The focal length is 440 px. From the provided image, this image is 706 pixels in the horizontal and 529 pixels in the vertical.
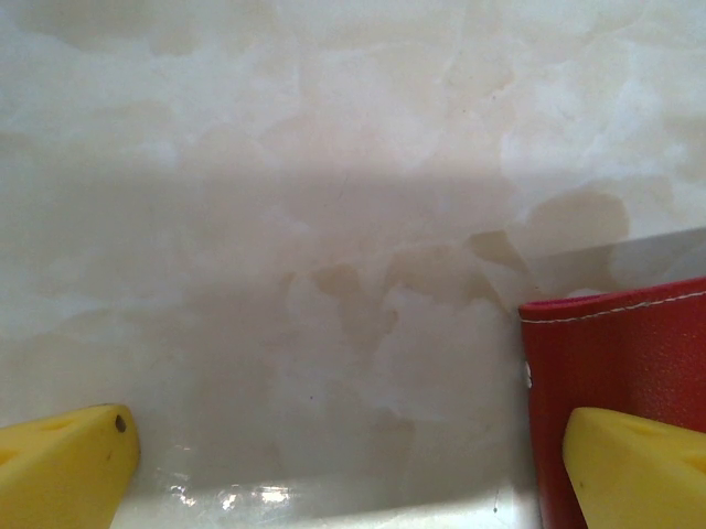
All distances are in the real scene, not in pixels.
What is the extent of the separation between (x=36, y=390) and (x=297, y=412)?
55 mm

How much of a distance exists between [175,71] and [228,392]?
0.228 feet

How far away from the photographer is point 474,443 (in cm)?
10.2

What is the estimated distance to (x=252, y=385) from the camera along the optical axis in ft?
0.31

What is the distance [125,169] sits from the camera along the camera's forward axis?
9.0 centimetres

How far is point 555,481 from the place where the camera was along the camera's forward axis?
9.8cm

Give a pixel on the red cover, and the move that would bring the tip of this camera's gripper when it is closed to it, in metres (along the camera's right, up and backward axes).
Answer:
(618, 353), offset (0.059, 0.016, 0.000)

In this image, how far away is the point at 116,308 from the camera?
0.300ft

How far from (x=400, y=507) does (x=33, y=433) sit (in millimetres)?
77

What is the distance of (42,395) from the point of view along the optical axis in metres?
0.09

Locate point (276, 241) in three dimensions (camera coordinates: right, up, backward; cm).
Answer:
(-1.5, 0.6, -9.4)

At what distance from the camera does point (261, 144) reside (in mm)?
93

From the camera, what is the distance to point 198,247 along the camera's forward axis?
0.09 metres

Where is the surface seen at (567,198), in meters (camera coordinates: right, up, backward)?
(0.052, 0.016, -0.101)

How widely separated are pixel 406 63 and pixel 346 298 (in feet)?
0.17
